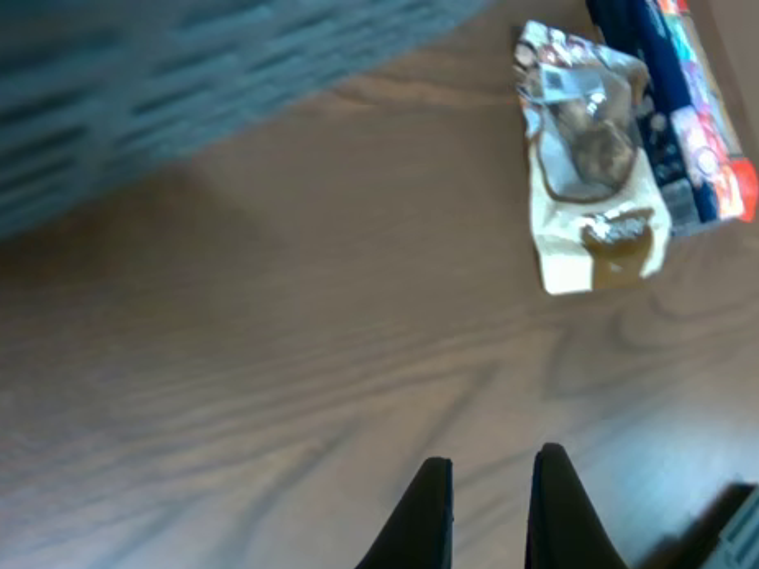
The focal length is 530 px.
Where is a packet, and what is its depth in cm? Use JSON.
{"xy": [602, 223], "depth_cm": 42.5}
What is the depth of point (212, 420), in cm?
24.3
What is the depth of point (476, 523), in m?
0.321
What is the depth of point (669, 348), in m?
0.498
